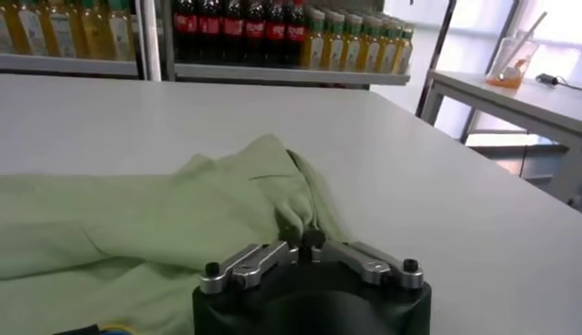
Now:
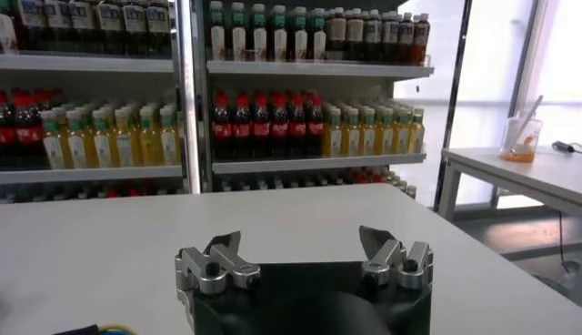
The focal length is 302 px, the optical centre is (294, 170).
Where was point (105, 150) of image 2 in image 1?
[37, 33]
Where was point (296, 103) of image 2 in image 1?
[274, 0]
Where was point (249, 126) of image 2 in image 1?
[219, 22]
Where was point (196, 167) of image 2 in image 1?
[154, 64]
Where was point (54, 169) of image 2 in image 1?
out of view
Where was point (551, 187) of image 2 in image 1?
[538, 111]
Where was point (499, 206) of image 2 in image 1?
[467, 143]
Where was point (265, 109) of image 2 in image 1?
[237, 3]
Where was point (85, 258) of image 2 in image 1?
out of view
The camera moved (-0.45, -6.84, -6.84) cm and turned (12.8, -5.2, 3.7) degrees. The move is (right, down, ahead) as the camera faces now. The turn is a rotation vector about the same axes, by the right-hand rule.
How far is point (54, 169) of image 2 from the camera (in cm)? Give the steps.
In image 1: out of view, so can't triangulate
Depth by eye ≈ 99.2 cm
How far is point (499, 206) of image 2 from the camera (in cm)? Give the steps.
In image 1: (467, 143)
Lens distortion: small
Without the rotation = (467, 143) rotated by (-12.8, 5.2, -3.7) degrees = (506, 198)
Disparity in y = 198 - 206 = -8 px, too small to triangulate
Depth by eye ≈ 230.1 cm
